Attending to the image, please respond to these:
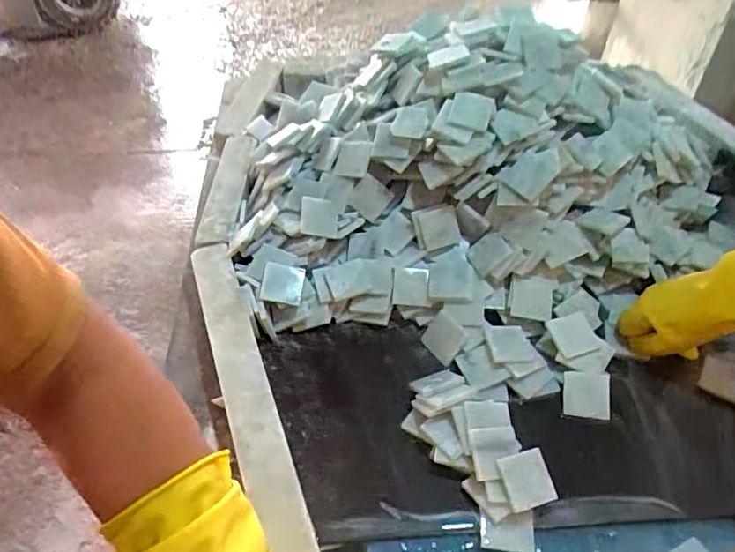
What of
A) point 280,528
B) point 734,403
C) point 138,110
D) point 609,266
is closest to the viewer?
point 280,528

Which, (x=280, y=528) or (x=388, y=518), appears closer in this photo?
(x=280, y=528)

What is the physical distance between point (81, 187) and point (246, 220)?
4.206ft

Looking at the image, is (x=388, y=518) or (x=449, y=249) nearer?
(x=388, y=518)

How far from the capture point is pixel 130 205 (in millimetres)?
1755

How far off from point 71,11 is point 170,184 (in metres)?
0.660

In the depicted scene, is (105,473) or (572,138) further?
(572,138)

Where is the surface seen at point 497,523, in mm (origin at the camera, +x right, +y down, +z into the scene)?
(125, 237, 529)

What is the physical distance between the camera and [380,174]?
720mm

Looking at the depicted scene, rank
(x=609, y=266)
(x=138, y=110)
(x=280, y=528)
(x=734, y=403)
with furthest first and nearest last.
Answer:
(x=138, y=110) → (x=609, y=266) → (x=734, y=403) → (x=280, y=528)

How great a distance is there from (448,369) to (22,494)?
1133 mm

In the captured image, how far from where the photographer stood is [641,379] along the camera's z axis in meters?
0.630

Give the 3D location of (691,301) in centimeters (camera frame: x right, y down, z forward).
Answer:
(32.2, 2.5, 54.8)

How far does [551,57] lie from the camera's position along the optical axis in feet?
1.987

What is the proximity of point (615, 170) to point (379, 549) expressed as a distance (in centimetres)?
49.2

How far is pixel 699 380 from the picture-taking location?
0.617m

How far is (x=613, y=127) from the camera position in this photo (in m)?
0.655

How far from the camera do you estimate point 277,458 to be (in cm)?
53.4

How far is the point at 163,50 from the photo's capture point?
183.9 centimetres

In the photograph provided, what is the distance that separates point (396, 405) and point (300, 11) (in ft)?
3.358

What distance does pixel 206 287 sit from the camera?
0.670 m

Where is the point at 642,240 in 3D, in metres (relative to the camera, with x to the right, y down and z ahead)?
(0.331, -0.043, 0.666)

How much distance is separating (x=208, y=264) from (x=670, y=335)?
533 millimetres
